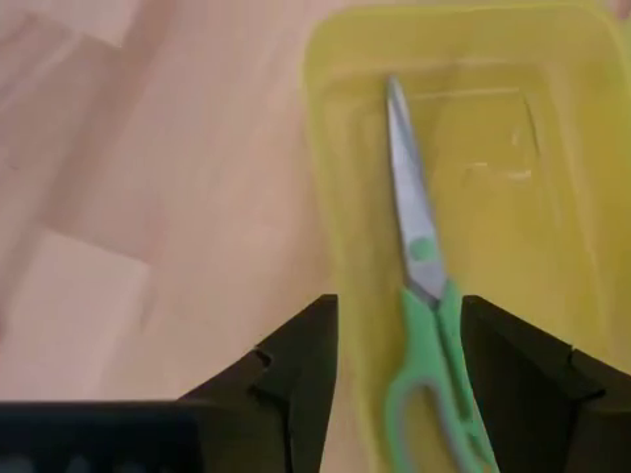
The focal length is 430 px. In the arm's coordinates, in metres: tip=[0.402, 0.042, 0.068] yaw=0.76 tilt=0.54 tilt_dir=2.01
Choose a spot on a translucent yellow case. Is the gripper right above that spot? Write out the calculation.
Translucent yellow case: at (564, 196)
Spot straight below the gripper: (359, 307)
Gap right in the image ~ 0.100 m
Gap up in the image ~ 0.051 m
Image right, in the arm's axes = (cos(yaw), sin(yaw)) = (cos(0.76), sin(0.76)) = (0.725, 0.689)
Image up, in the arm's axes = (-sin(yaw), cos(yaw)) = (-0.689, 0.725)
Move = gap right * image right + gap up * image up = 0.100 * (0.725, 0.689) + 0.051 * (-0.689, 0.725) = (0.037, 0.106) m
Goal = tip + move = (0.402, 0.042) + (0.037, 0.106) = (0.439, 0.148) m
Distance to move = sqrt(0.037**2 + 0.106**2) = 0.112 m
Lined up (within 0.02 m)? 0.112 >= 0.02, so no
